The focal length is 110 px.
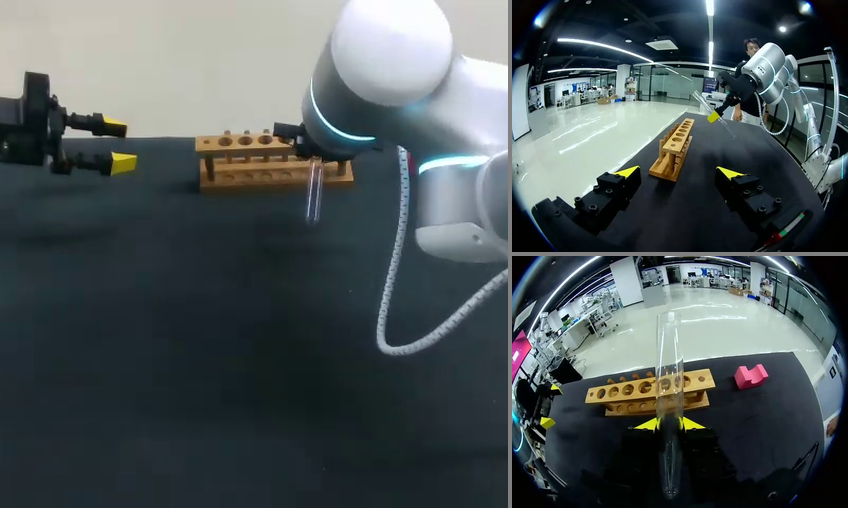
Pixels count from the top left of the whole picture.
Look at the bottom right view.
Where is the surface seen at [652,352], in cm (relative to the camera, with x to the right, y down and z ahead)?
(-29.9, -38.2, 158.4)

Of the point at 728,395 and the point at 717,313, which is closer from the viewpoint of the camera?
the point at 728,395

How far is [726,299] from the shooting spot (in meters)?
3.036

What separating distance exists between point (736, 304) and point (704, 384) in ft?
13.919

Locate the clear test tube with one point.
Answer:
[668, 377]

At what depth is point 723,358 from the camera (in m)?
0.293

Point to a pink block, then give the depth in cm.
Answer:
(751, 376), 21.1 cm

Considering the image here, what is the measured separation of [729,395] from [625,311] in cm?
436.9

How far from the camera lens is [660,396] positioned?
0.096m

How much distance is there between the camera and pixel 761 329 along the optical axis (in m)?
1.769

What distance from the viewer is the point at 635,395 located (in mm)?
161

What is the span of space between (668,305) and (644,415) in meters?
3.519

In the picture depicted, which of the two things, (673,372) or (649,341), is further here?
(649,341)

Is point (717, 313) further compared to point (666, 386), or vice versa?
point (717, 313)

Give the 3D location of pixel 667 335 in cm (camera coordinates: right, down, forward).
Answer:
(-0.6, -4.3, 10.5)

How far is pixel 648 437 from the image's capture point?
0.223ft

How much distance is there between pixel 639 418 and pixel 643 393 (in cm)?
7.9

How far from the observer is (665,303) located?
10.067ft

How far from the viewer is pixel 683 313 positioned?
7.850 ft
